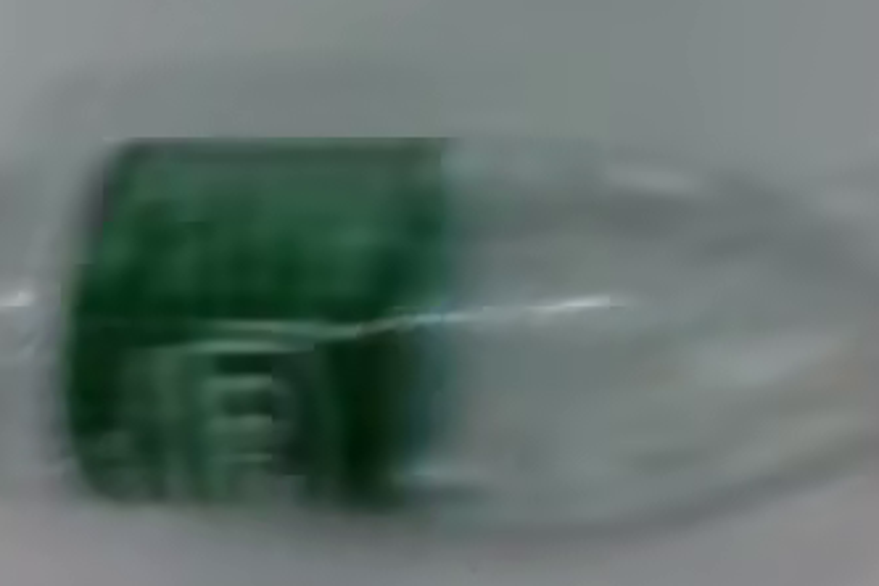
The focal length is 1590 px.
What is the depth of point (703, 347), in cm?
27.3
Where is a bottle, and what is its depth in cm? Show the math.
Position in the image: (708, 357)
Opposite edges: (465, 520), (475, 140)
Span in the image = sqrt((475 - 465)^2 + (520 - 140)^2) = 380 px
Real span: about 6.7 cm
Distance from the camera = focal length * real span / span in the image = 1590 * 6.7 / 380 = 28.0 cm
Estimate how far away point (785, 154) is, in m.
0.28
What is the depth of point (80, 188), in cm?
30.4
